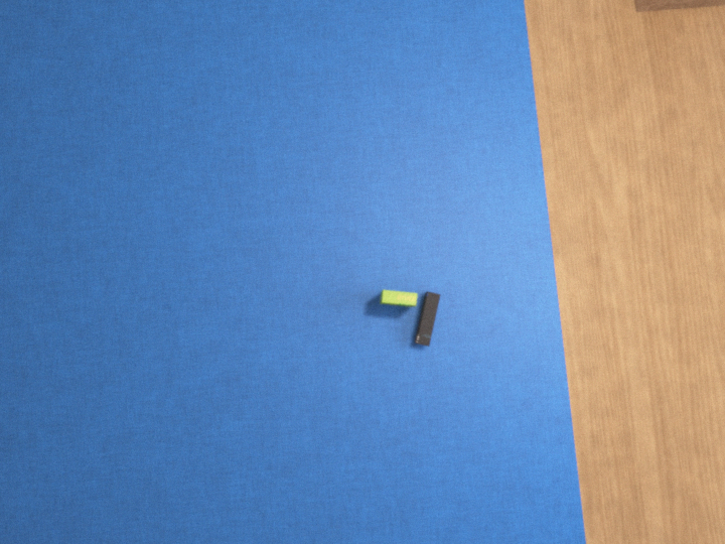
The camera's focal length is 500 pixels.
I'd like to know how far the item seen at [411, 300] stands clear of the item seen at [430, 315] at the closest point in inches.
0.6 inches
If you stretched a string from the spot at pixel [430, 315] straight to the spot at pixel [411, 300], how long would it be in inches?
2.1 inches
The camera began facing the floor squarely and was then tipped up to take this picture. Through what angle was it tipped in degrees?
5 deg
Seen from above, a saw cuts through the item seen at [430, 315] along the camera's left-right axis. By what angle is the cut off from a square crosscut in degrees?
11 deg
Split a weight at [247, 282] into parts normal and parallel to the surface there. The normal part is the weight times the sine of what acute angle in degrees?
90 deg
